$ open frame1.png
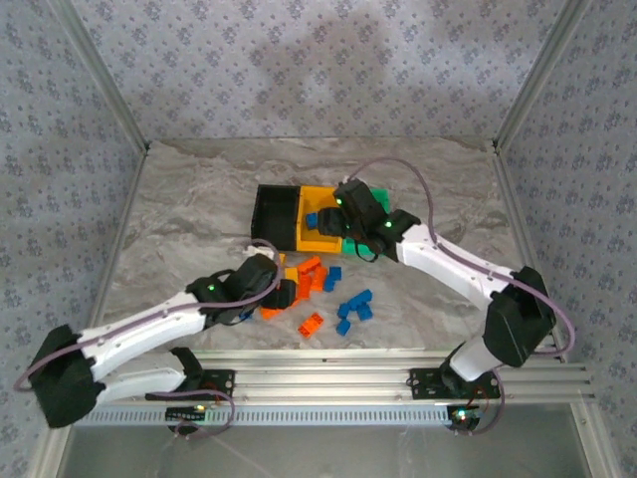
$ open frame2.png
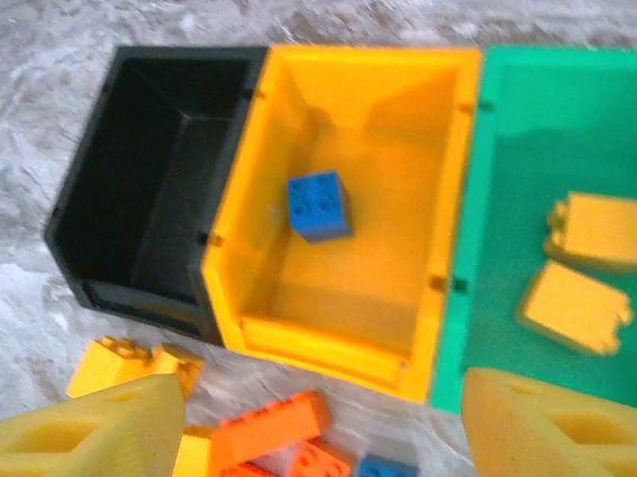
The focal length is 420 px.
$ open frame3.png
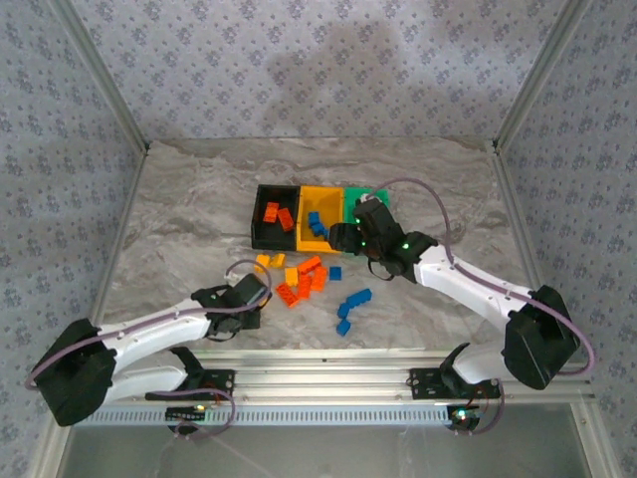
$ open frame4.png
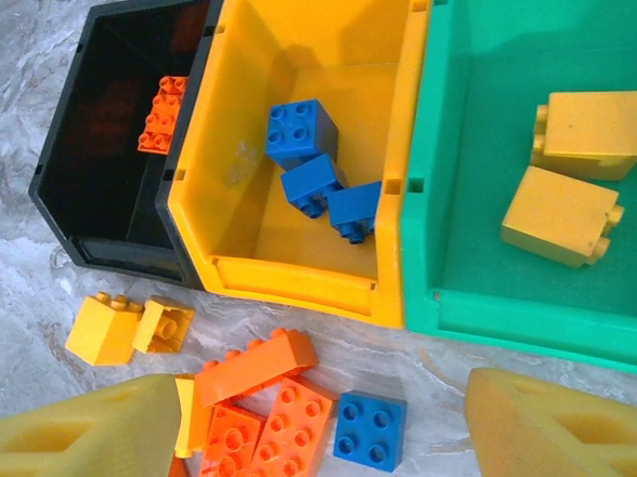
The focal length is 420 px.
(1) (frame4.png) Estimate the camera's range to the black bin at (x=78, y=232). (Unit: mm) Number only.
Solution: 295
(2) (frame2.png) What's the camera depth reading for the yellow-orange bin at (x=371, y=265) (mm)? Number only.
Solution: 275
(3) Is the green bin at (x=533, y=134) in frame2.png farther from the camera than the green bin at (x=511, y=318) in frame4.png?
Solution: Yep.
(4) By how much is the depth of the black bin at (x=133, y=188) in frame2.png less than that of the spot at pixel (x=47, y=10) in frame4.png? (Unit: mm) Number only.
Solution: 152
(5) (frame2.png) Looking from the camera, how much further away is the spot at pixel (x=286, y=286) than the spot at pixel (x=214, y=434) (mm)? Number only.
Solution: 40
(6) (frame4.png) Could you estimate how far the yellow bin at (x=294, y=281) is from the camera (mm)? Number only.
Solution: 222
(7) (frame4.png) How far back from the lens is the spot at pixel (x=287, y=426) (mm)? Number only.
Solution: 229
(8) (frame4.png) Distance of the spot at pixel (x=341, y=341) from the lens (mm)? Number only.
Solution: 249
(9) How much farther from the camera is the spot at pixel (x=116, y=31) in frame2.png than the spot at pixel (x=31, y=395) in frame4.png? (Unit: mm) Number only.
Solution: 79
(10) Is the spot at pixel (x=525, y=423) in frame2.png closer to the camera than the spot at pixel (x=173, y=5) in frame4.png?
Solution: Yep.
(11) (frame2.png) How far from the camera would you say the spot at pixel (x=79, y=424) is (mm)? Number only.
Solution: 71
